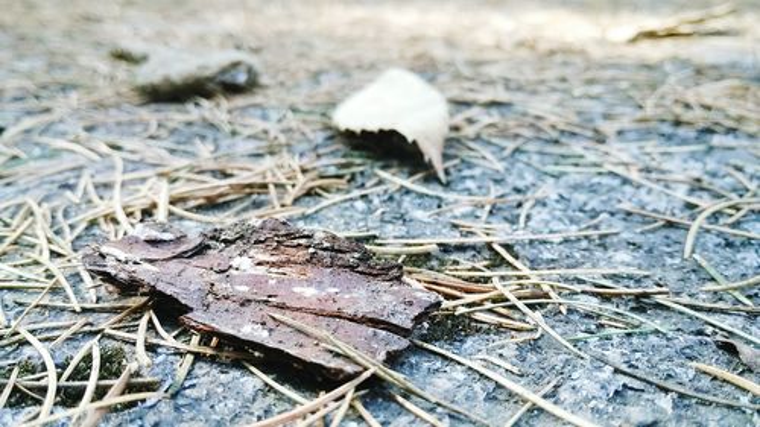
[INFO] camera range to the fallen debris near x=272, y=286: 186mm
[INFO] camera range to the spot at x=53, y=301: 195mm
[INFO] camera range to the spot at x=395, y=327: 175mm
